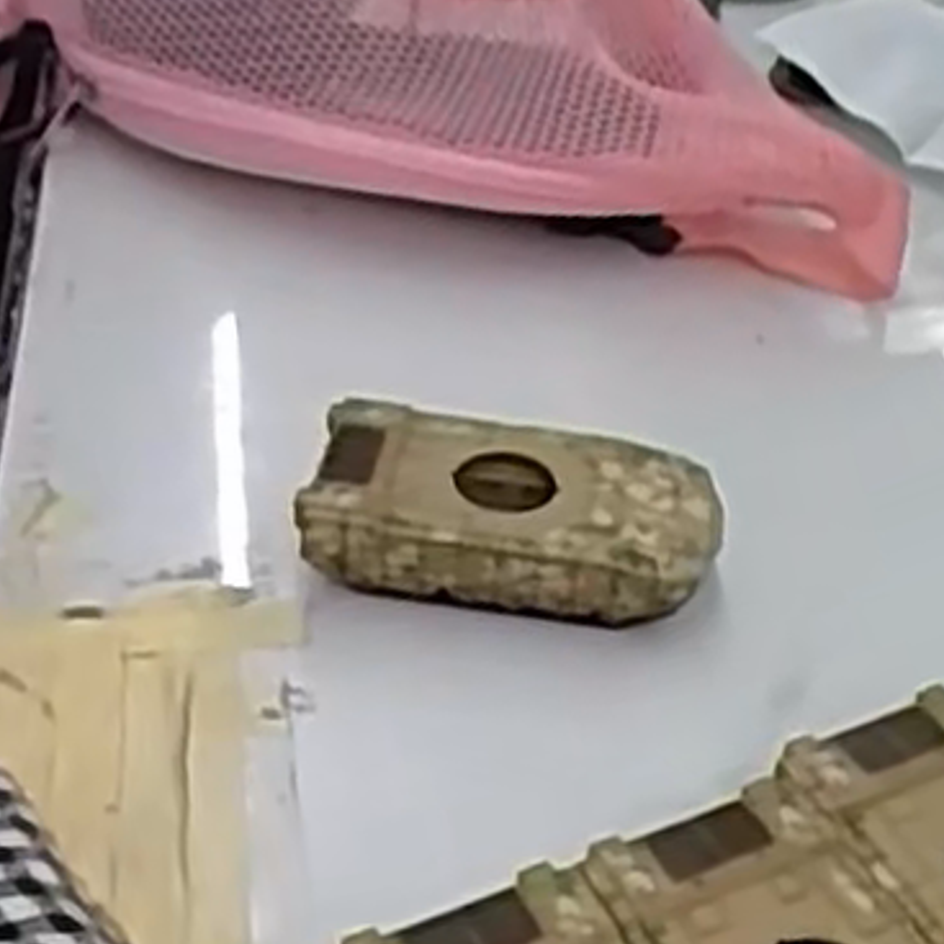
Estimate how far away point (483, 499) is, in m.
0.424
